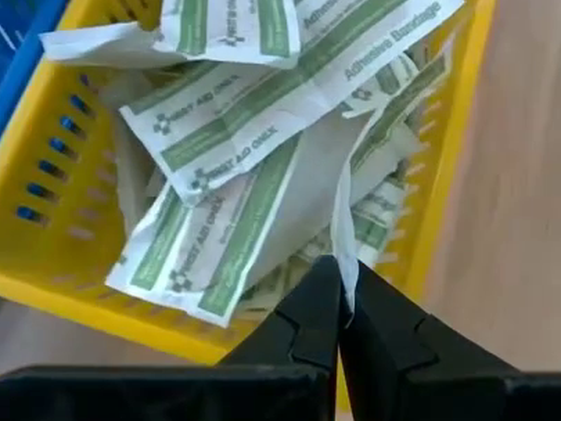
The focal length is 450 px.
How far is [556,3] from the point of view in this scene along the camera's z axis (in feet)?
0.645

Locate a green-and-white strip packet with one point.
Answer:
[342,216]

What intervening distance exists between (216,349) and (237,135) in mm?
55

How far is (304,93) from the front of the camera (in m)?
0.118

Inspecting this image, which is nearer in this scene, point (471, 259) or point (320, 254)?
point (320, 254)

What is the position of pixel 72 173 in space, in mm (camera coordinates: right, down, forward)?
(-64, -11, 142)

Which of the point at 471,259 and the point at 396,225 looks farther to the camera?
the point at 471,259

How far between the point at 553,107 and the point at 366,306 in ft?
0.527

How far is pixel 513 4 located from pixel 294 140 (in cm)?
14.8

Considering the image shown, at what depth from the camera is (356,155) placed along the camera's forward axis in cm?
12.3

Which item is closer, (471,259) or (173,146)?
(173,146)

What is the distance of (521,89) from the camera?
18.7 cm

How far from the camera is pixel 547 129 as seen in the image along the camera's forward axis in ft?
0.603

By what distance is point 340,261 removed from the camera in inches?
3.96

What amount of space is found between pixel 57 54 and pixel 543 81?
0.614 ft

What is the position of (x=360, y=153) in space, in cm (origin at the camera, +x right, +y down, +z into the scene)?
(2.2, -1.6, 12.4)

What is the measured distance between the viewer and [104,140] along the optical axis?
0.495 feet

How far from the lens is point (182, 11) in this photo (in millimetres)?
115
